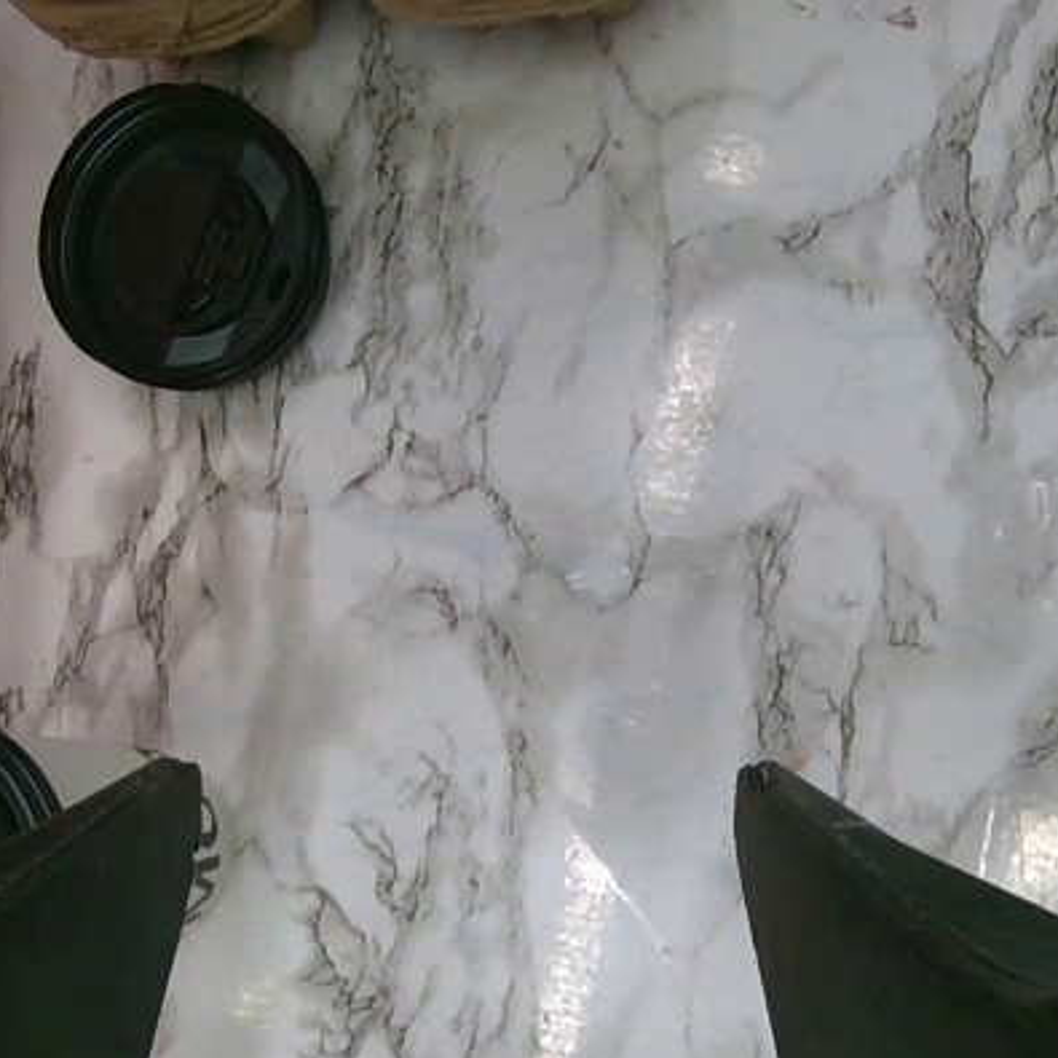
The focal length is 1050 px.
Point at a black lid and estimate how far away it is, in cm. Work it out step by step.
Location: (183, 253)
Edge pixels: (184, 87), (184, 387)
Size in pixels = 387 − 87 = 300 px
True size ≈ 9.3 cm
Depth = focal length × true size / size in pixels = 1050 × 9.3 / 300 = 32.5 cm
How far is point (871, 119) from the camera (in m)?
0.30
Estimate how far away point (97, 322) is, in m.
0.34
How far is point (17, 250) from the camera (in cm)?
37.7
